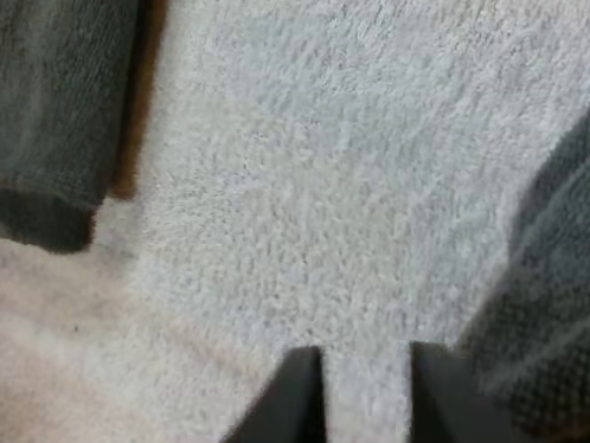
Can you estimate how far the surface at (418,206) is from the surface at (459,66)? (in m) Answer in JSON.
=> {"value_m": 0.050}
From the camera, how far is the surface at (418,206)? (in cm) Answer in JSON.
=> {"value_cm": 25.3}
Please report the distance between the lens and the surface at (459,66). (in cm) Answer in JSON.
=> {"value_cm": 24.8}
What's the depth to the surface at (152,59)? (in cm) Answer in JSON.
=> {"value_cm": 34.9}
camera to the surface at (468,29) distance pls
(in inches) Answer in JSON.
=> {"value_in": 9.7}
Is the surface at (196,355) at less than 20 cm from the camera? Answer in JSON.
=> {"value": false}
